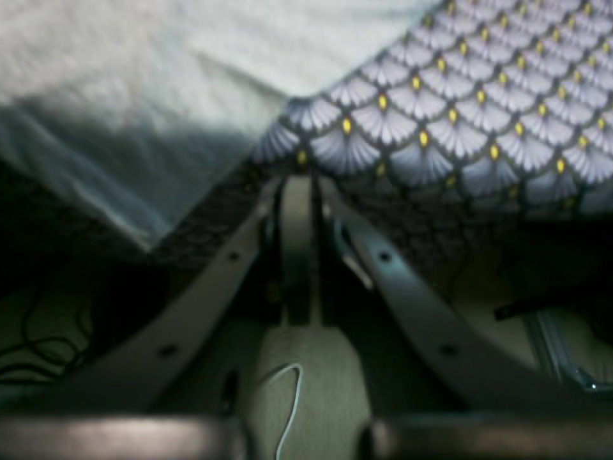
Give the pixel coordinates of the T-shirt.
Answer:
(112,82)

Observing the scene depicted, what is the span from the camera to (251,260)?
0.269 ft

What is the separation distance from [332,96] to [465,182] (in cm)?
8.0

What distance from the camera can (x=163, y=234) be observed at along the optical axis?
0.526 ft

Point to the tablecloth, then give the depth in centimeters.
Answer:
[508,103], 19.6 centimeters

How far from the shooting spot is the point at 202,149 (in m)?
0.15

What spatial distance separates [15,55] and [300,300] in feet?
0.51

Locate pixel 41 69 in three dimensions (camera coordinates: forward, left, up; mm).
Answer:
(141, 106, 64)

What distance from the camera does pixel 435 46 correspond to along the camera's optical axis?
0.682 feet

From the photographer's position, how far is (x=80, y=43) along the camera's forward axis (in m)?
0.15

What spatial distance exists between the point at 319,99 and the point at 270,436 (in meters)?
0.76

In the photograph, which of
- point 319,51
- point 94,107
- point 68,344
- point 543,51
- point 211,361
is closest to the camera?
point 211,361

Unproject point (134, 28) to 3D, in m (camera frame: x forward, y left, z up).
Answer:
(0.159, 0.078, 0.091)

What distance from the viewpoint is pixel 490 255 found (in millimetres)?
1022

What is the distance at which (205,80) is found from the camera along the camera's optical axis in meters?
0.15

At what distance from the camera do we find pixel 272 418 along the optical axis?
0.75 meters

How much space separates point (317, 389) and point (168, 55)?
0.78 metres

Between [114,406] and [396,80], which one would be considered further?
[396,80]

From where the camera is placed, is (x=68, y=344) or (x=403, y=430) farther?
(x=68, y=344)
